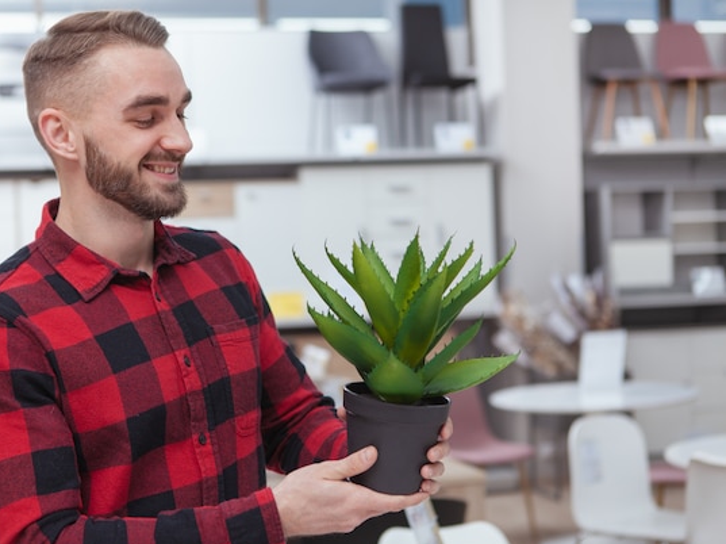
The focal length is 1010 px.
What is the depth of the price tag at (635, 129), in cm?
690.2
